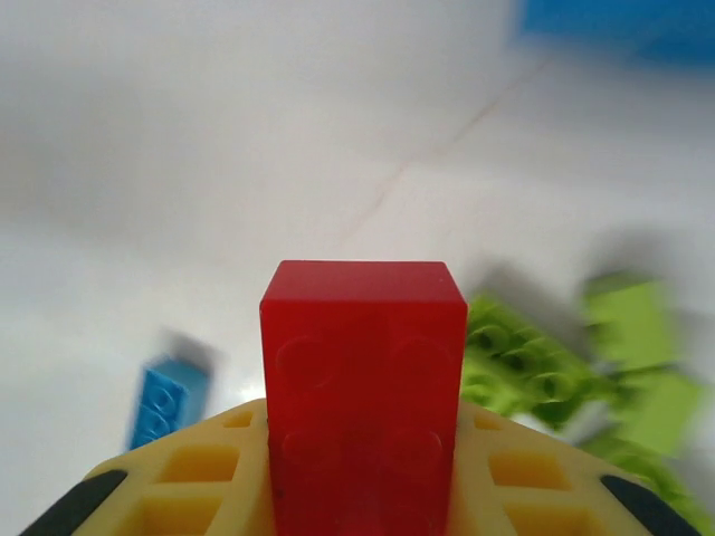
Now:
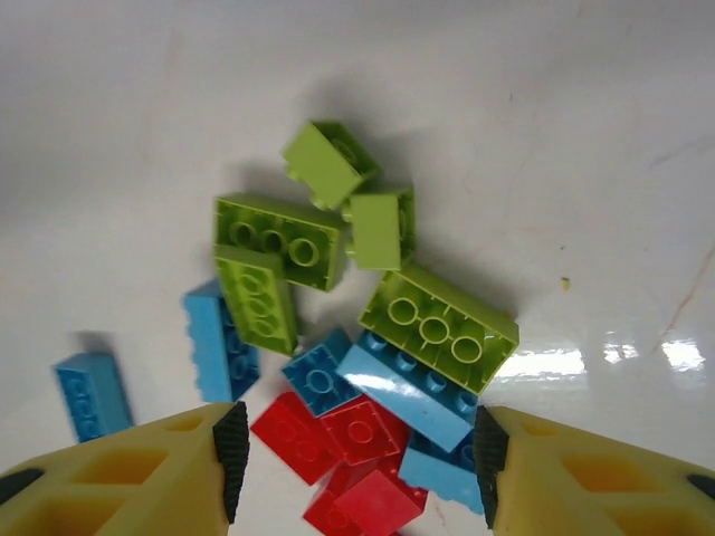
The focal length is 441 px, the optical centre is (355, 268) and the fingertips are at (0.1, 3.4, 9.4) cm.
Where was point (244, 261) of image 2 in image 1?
[486, 368]
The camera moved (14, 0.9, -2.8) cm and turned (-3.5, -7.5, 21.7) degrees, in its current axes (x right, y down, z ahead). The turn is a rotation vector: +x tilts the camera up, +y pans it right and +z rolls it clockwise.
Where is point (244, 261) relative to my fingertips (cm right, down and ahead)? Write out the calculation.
In image 1: (486, 368)
Lens distortion: small
With the camera's turn undone = (486, 368) rotated by (3.5, 7.5, -21.7) degrees = (574, 276)
Parallax in x = 574 - 244 = 330 px
Pixels from centre = 574 - 355 = 219 px
Depth = (focal length * move right - pixels from centre * move ahead) / parallax = (441 * 14 - 219 * (-2.8)) / 330 = (6174 - (-613.2)) / 330 = 6787.2 / 330 = 20.6 cm
Right of the camera = (x - centre x) * depth / focal length = (244 - 355) * 20.6 / 441 = -5.2 cm
Down from the camera = (y - centre y) * depth / focal length = (261 - 268) * 20.6 / 441 = -0.3 cm
From the fingertips = (right, down, depth) - fingertips = (-5.2, -0.3, 20.6) - (0.1, 3.4, 9.4) = (-5.3, -3.7, 11.2) cm
Between the fingers? no
